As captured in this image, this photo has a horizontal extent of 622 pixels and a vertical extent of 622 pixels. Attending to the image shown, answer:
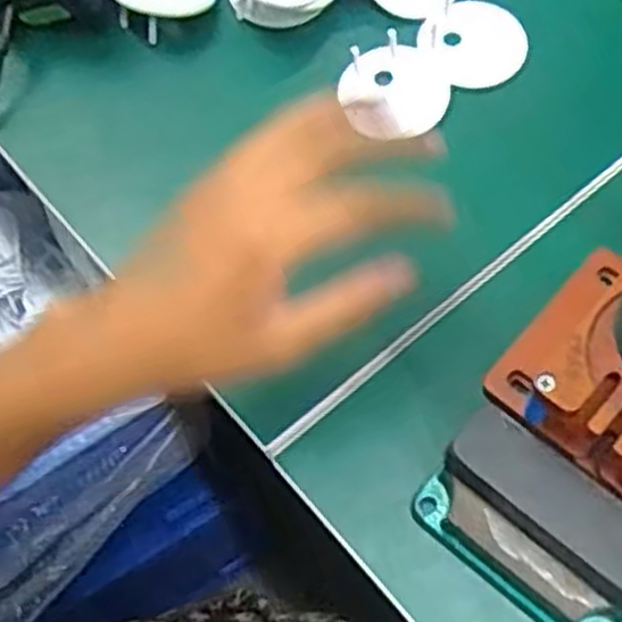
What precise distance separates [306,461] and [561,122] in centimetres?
23.0

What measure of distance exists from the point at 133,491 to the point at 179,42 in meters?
0.33

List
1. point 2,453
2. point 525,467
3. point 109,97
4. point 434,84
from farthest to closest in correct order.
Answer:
point 109,97 > point 434,84 > point 2,453 > point 525,467

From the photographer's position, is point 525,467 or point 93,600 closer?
point 525,467

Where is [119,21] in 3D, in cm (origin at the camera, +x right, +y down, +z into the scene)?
(-11.0, -16.9, 54.2)

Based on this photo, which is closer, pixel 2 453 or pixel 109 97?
pixel 2 453

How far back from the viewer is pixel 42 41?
21.01 inches

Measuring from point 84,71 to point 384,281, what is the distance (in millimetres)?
279

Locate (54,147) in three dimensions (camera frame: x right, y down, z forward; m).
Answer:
(-0.160, -0.102, 0.580)

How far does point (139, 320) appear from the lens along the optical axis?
0.36m

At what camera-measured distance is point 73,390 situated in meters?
0.37

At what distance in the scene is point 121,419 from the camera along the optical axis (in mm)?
618

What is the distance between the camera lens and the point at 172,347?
36.3 centimetres

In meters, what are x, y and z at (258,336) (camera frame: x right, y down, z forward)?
(-0.021, 0.011, 0.360)

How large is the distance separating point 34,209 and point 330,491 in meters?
0.57

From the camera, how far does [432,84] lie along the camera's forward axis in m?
0.51

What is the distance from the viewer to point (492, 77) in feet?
1.66

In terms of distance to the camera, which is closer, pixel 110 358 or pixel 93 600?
pixel 110 358

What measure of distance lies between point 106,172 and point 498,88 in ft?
0.87

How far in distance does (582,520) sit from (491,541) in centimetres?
4.4

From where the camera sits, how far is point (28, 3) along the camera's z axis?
51.6 cm

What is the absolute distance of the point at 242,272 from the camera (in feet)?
1.13

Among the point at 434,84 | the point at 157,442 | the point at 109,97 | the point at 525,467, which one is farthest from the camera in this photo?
the point at 157,442
